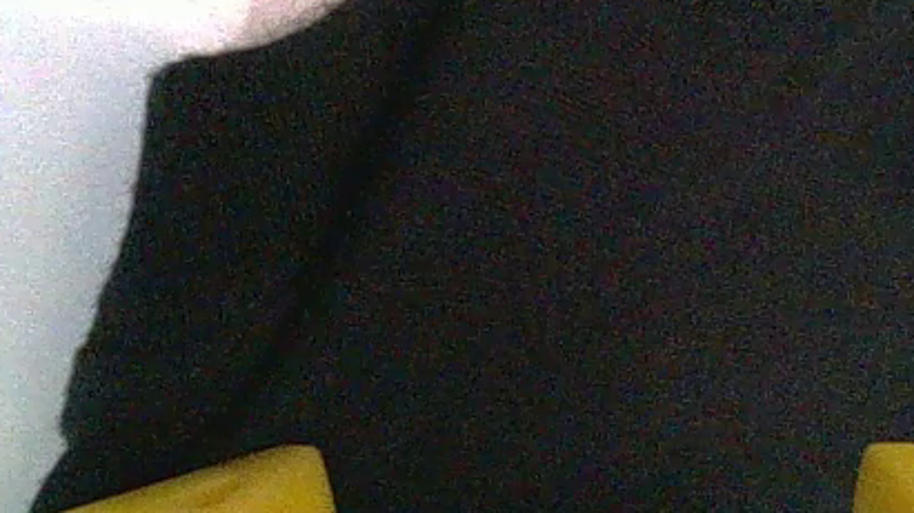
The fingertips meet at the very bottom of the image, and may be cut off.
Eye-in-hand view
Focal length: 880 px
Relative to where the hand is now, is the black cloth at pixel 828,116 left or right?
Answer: Right
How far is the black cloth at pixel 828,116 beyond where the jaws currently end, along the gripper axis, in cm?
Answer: 6.8 cm
